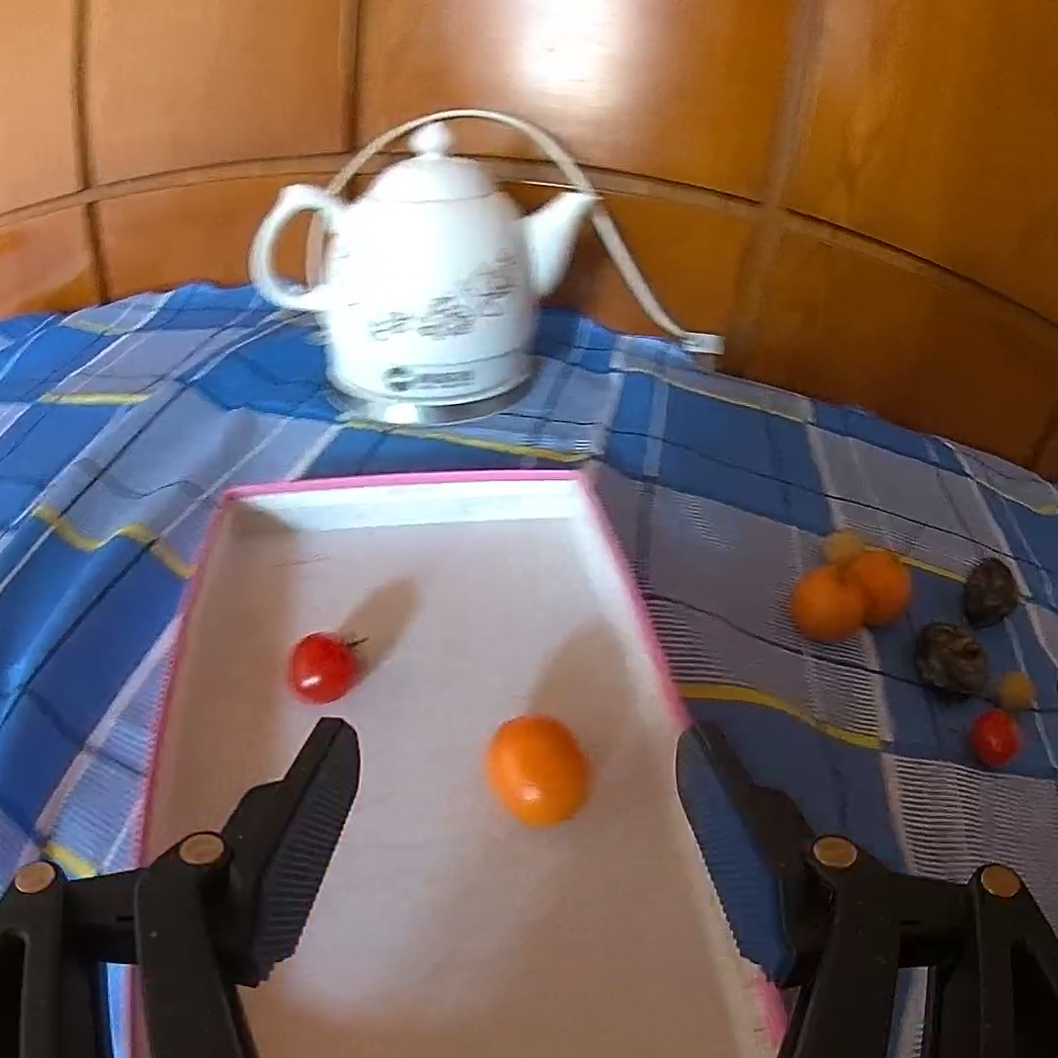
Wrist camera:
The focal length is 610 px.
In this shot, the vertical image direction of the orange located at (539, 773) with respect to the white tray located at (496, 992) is up.
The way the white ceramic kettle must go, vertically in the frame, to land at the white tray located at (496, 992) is down.
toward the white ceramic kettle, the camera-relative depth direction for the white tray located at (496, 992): farther
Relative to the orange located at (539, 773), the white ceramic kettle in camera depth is farther.
